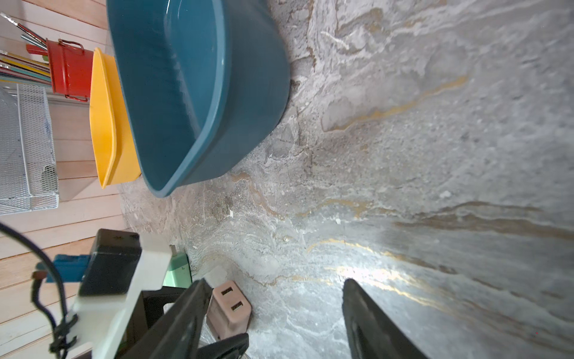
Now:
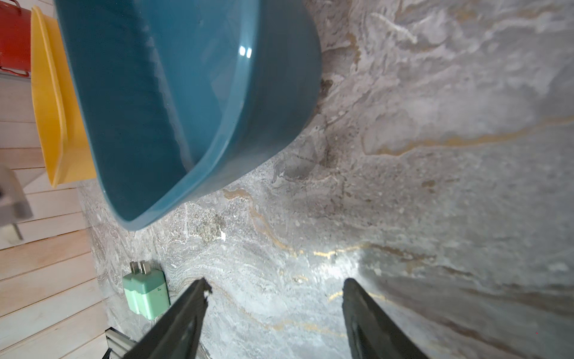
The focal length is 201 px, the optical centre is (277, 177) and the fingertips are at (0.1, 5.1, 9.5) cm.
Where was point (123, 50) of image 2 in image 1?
[158, 74]
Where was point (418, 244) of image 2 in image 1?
[361, 194]
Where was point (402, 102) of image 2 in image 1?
[343, 90]
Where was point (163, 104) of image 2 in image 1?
[186, 112]
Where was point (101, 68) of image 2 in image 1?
[143, 88]
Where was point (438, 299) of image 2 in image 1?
[378, 234]
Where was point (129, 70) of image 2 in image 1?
[162, 88]
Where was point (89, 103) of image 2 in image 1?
[135, 114]
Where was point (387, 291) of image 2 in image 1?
[345, 235]
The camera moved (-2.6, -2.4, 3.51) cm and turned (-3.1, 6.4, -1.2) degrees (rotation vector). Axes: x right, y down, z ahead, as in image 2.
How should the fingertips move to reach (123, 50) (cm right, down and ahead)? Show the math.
Match in image 1: (158, 74)
Lens distortion: small
Without the rotation = (158, 74) rotated by (3.1, -6.4, 1.2) degrees = (123, 48)
Disparity in y = 48 − 50 = -2 px, too small to triangulate
Estimated depth ≈ 18.3 cm
Right of the camera ≈ -14.0 cm
Down from the camera ≈ -10.8 cm
Offset = (right, down, depth) − fingertips = (-14.0, -10.8, 18.3) − (0.1, 5.1, 9.5) = (-14.1, -15.9, 8.8) cm
Between the fingers? no
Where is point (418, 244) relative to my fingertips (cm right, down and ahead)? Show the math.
Match in image 1: (361, 194)
Lens distortion: small
Without the rotation = (361, 194) rotated by (3.1, -6.4, 1.2) degrees = (335, 184)
Disparity in x = 335 − 418 = -83 px
Pixels from centre = 335 − 277 = 58 px
Depth = (focal length × move right − pixels from centre × move ahead) ÷ disparity = (201 × (-2.6) − 58 × 3.51) ÷ (-83) = (-522.6 − 203.58) ÷ (-83) = -726.18 ÷ (-83) = 8.7 cm
Right of the camera ≈ 6.2 cm
Down from the camera ≈ 2.7 cm
Offset = (right, down, depth) − fingertips = (6.2, 2.7, 8.7) − (0.1, 5.1, 9.5) = (6.1, -2.4, -0.8) cm
Between the fingers? no
